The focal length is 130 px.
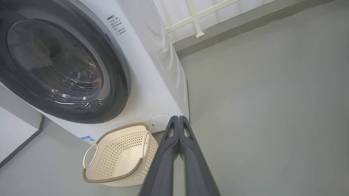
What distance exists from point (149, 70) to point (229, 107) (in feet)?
1.22

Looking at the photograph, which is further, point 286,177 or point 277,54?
point 277,54

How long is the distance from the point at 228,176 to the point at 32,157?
1525mm

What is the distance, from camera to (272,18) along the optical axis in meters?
0.88

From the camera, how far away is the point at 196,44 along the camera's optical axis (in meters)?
1.01

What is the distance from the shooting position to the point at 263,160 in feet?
1.23

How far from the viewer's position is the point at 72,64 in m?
0.44

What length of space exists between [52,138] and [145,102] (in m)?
1.19

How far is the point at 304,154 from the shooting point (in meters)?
0.34

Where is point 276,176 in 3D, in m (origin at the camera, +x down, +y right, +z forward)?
(0.207, 0.270, 0.336)

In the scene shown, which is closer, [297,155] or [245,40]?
[297,155]

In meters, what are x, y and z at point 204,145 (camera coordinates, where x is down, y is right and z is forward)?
(0.178, 0.114, 0.489)

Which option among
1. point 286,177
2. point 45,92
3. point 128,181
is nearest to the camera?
point 286,177

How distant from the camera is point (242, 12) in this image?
104.3 cm

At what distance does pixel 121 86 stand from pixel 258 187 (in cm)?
46.5

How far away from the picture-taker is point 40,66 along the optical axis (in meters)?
0.45

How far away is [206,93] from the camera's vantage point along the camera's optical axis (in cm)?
68.3

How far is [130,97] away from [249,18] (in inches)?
39.60

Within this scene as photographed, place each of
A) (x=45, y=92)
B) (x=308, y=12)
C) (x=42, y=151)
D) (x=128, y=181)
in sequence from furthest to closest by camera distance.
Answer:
(x=42, y=151) > (x=308, y=12) > (x=45, y=92) > (x=128, y=181)

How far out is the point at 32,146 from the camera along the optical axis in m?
1.21

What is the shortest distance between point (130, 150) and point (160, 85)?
39.7cm

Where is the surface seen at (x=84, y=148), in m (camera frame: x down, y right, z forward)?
(0.313, -0.547, 0.804)
